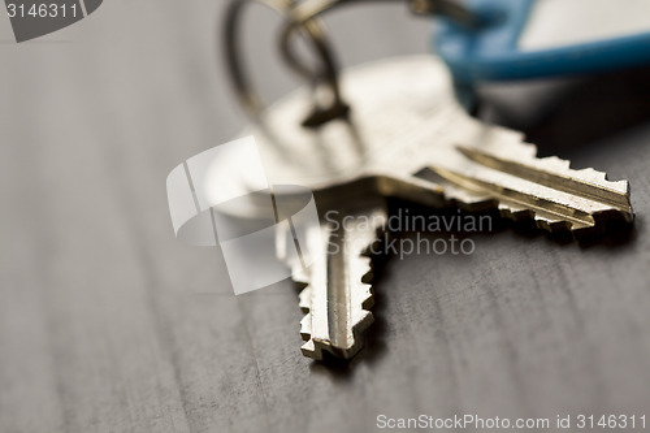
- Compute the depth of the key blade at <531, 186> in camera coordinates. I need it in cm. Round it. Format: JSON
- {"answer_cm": 14}
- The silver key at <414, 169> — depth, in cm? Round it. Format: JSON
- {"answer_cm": 15}
